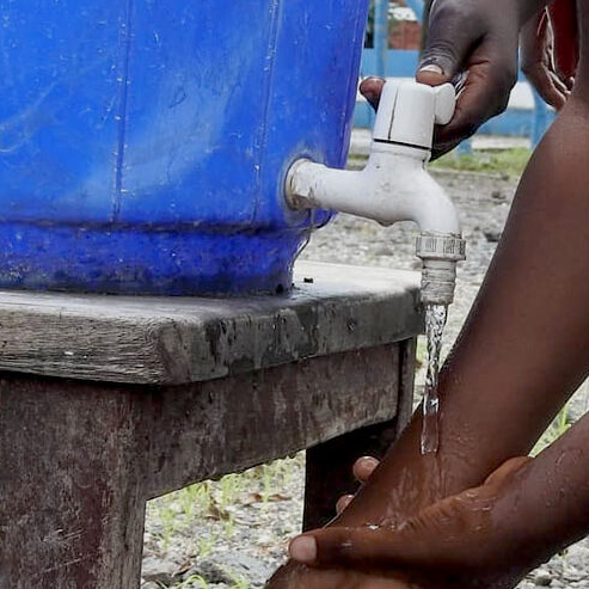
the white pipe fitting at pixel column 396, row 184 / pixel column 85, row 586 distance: 0.29 metres
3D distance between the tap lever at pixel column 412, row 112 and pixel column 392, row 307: 0.20 metres
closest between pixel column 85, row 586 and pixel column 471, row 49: pixel column 85, row 586
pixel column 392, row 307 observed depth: 1.52 metres
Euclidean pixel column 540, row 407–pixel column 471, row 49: 0.25 metres
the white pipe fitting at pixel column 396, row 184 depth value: 1.35 metres
